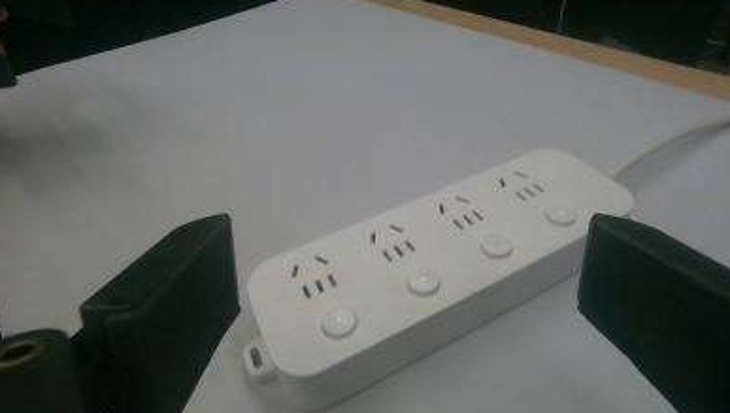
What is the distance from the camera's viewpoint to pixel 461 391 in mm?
179

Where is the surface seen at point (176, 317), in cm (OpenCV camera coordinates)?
(-3.2, 1.9, 6.9)

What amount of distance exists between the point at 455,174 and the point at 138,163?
0.811ft

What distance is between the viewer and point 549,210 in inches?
8.35

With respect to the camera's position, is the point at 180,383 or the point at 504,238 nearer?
the point at 180,383

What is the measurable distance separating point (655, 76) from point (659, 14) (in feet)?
5.619

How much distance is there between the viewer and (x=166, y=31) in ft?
2.019

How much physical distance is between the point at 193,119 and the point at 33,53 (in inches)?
13.07

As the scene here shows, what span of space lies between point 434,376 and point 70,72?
526mm

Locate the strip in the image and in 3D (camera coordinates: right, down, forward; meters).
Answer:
(436, 255), at (0.034, 0.024, 0.197)

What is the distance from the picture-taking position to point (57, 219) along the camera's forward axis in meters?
0.280

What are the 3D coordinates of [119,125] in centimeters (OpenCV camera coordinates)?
(-22.5, -7.4, 37.3)

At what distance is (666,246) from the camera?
0.255 feet

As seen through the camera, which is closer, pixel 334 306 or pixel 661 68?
pixel 334 306

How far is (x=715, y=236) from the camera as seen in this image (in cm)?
23.3

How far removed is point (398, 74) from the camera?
0.414m

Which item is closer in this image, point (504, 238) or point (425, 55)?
point (504, 238)

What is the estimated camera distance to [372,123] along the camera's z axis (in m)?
0.348
